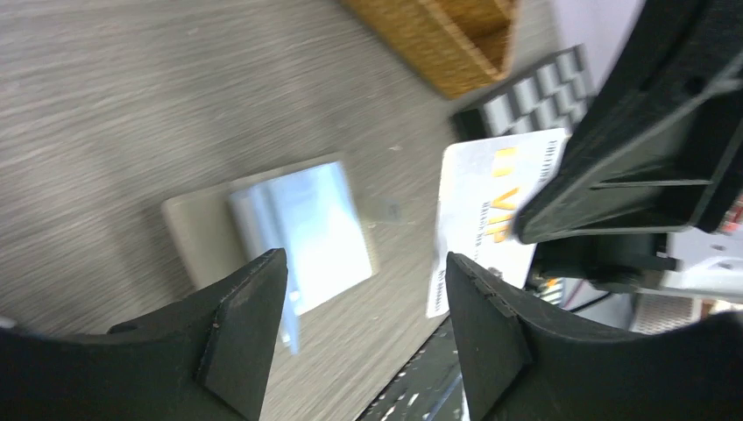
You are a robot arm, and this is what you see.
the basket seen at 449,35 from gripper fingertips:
24 cm
